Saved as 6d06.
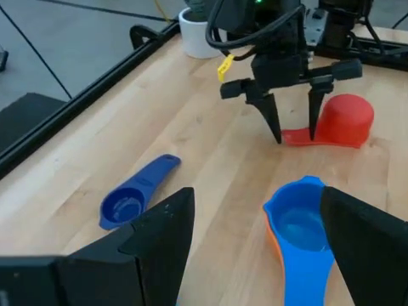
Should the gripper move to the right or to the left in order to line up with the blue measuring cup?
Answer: Left
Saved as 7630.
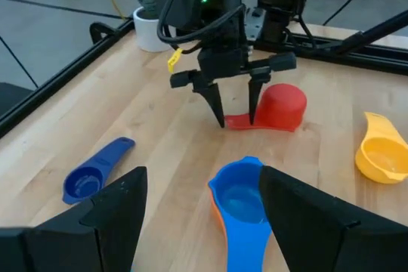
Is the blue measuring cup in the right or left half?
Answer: Left
